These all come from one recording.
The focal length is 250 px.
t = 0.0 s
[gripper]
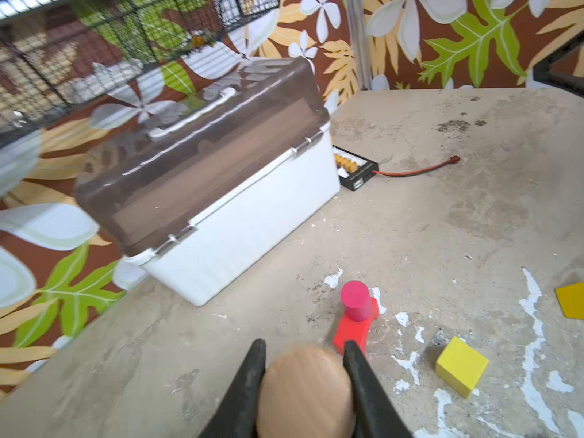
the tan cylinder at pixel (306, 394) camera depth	72 millimeters
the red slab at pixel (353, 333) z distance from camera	256 millimeters
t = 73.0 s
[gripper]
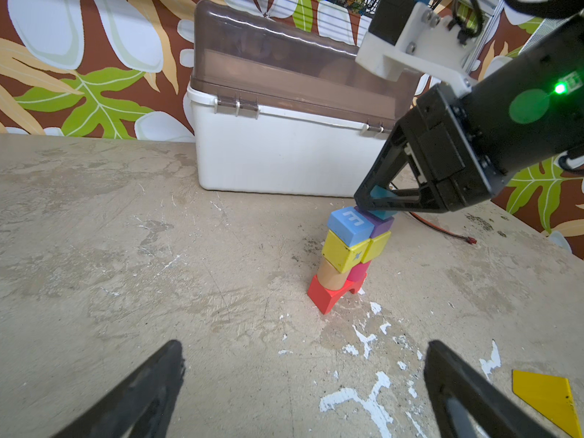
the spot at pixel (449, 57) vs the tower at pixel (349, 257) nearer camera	the spot at pixel (449, 57)
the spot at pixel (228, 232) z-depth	328 millimeters
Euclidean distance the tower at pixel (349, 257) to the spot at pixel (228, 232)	175 millimeters
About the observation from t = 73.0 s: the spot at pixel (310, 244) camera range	342 millimeters
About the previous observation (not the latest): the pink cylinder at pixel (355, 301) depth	245 millimeters
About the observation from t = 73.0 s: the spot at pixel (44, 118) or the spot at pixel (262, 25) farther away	the spot at pixel (44, 118)
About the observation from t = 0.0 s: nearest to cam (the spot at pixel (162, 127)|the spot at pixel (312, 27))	the spot at pixel (162, 127)
